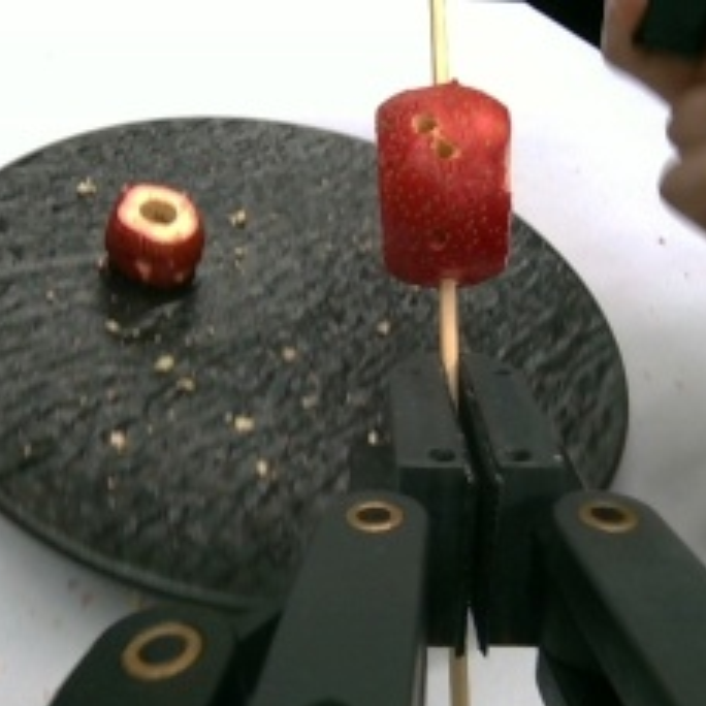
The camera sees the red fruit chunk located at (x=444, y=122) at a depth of 9.0 centimetres.
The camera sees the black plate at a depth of 15.8 centimetres.
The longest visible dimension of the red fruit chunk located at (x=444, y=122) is 2.6 centimetres.
